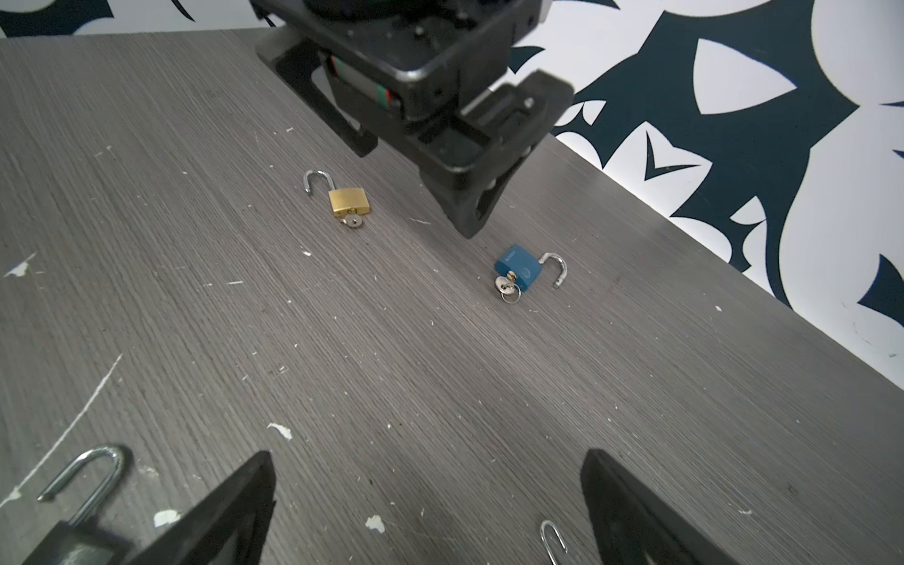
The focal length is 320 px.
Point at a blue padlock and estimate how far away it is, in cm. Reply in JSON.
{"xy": [519, 263], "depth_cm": 30.9}
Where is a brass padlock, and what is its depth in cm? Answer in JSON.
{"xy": [346, 198], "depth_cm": 30.9}
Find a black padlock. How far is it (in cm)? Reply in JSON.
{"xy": [76, 544], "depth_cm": 14.1}
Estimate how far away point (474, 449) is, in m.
0.215
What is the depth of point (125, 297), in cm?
21.8
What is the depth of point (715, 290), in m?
0.392
